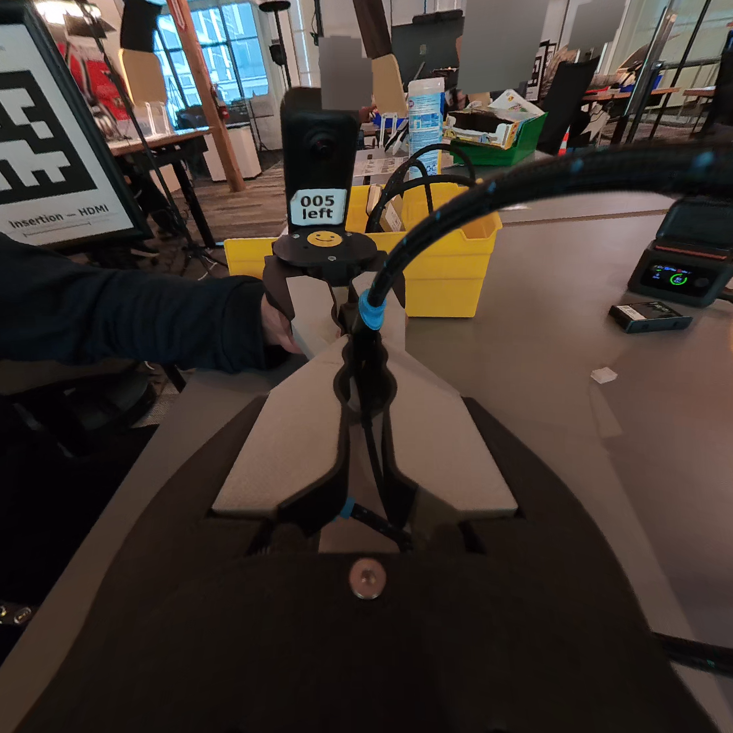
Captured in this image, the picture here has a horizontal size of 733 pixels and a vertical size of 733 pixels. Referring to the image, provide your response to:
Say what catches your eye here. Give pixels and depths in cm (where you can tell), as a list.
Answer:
- blue collar (372, 311): 12.4 cm
- small black box (650, 317): 30.8 cm
- cable (456, 222)
- yellow bin (448, 277): 31.9 cm

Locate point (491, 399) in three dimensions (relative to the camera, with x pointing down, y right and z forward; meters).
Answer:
(0.028, 0.107, 0.264)

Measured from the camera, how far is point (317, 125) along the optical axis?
173mm

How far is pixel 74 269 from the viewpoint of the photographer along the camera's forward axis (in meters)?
0.34

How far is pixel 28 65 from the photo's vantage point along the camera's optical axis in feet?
1.44

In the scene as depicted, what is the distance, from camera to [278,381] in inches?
12.00

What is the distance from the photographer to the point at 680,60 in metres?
3.91

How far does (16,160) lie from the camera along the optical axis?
0.48 m

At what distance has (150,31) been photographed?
5.421 feet

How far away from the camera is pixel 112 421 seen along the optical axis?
1214 mm

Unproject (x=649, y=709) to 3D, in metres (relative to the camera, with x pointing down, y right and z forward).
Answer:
(0.043, 0.035, 0.038)

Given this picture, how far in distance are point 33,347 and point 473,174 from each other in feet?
1.84

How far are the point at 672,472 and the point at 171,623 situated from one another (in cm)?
28.1

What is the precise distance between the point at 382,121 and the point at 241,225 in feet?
7.47

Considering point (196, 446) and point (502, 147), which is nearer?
point (196, 446)

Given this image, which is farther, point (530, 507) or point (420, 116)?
point (420, 116)

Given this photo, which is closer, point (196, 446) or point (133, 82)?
point (196, 446)

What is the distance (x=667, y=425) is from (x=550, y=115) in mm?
2229
